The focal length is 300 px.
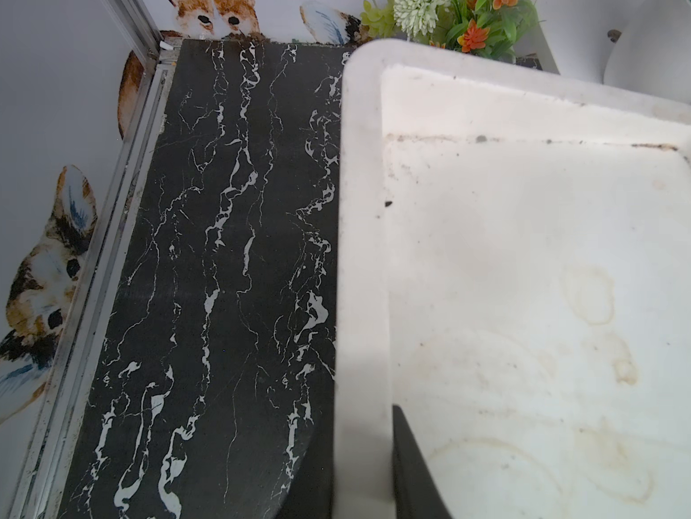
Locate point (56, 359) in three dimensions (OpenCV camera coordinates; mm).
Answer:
(-347, 113, 388)

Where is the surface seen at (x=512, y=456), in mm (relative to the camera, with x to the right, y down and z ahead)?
(55, 61, 97)

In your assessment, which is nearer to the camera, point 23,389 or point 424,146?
point 424,146

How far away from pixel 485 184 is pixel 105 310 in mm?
428

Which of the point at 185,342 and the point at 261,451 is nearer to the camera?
the point at 261,451

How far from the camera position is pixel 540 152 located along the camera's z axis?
13.0 centimetres

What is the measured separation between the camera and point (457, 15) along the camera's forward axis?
11.81 inches

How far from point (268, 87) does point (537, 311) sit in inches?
18.78

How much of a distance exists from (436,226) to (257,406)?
0.29m

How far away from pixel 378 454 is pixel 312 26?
58.3 centimetres

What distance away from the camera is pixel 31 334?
362 mm

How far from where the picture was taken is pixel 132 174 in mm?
449

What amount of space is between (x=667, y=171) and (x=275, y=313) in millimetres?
339

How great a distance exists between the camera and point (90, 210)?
43.1cm

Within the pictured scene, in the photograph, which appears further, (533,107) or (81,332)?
(81,332)

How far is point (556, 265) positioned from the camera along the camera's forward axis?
11.6 cm

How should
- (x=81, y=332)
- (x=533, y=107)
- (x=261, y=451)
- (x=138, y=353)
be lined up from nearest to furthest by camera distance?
(x=533, y=107), (x=261, y=451), (x=138, y=353), (x=81, y=332)

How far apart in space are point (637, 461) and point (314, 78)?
51.6cm

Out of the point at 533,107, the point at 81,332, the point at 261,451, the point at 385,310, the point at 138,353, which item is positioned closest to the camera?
the point at 385,310

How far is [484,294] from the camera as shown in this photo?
0.11m

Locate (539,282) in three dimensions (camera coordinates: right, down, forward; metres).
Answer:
(0.076, 0.008, 0.113)

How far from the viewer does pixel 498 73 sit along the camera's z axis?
0.11 metres

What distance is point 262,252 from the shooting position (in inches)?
14.98
